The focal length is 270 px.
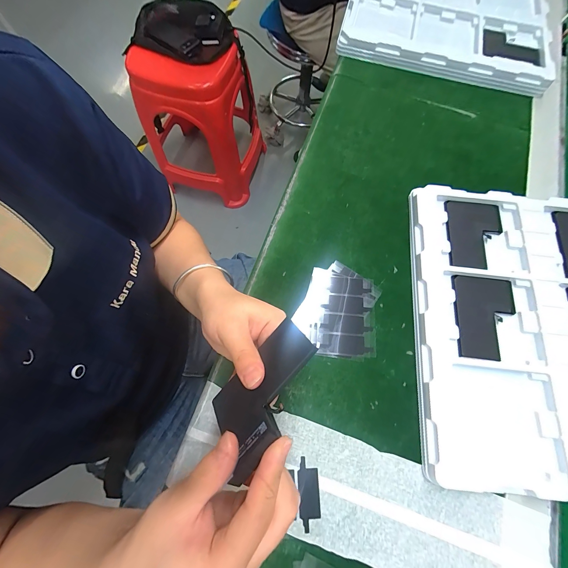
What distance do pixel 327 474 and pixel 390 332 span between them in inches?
6.00

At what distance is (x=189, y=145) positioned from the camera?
4.112ft

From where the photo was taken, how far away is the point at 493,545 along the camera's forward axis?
0.240m

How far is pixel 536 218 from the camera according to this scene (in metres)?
0.329

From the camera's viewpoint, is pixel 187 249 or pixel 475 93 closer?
pixel 187 249

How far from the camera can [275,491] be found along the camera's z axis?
153 mm

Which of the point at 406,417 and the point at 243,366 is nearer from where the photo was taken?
the point at 243,366

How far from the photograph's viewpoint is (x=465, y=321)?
0.289m

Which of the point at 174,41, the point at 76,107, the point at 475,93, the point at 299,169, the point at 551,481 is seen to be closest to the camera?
the point at 76,107

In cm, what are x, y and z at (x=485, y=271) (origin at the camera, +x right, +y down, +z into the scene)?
(22.5, -1.4, 30.4)

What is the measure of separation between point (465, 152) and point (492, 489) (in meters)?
0.391

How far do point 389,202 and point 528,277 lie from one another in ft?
0.576

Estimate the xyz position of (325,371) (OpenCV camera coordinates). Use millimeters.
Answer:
(43, 90, 281)

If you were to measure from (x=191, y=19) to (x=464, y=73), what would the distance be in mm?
776

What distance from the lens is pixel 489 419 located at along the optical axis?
0.855 feet

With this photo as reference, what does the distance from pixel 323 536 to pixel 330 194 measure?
35.6 cm

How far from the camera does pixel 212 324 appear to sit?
0.719 ft

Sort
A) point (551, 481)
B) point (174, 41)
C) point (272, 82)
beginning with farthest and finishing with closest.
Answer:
point (272, 82) → point (174, 41) → point (551, 481)

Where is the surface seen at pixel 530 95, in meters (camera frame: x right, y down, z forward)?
(0.376, -0.288, 0.414)

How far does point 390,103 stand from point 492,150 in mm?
157

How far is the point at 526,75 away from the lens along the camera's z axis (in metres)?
0.402

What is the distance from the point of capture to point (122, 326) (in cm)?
26.3
